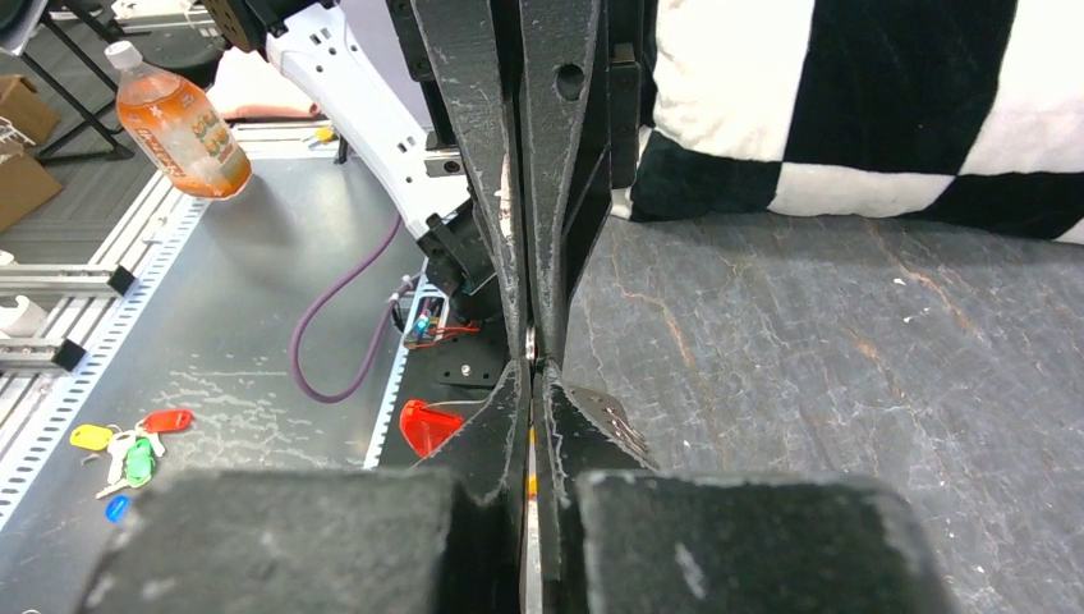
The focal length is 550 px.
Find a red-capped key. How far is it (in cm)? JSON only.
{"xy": [168, 421], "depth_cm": 55.5}
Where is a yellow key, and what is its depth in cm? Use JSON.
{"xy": [92, 435], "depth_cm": 55.3}
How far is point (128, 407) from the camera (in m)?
0.58
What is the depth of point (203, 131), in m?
0.68
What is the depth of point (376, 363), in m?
0.57
